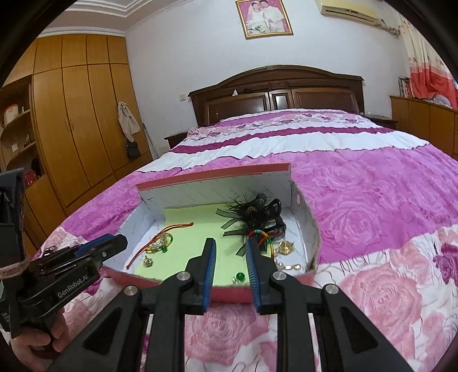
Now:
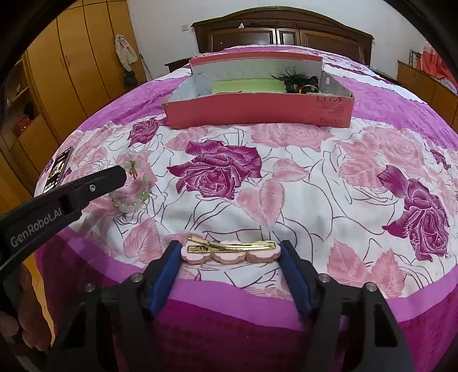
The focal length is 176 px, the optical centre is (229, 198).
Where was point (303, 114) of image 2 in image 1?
[233, 298]
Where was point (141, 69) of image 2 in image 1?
[144, 140]
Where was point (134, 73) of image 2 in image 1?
[137, 144]
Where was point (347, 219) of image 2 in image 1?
out of view
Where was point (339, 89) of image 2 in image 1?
[308, 220]
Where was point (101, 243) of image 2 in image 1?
out of view
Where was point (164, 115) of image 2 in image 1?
hidden
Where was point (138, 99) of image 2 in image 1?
[112, 205]
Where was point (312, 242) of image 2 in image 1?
out of view
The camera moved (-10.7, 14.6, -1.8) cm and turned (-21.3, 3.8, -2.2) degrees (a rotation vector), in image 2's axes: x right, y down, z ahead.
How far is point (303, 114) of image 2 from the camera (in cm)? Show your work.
In image 1: (233, 298)
Lens distortion: too large to triangulate
Depth by eye: about 19.5 cm
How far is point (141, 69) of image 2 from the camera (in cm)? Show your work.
In image 1: (144, 140)
Lens distortion: too large to triangulate
Depth by eye: about 166.1 cm
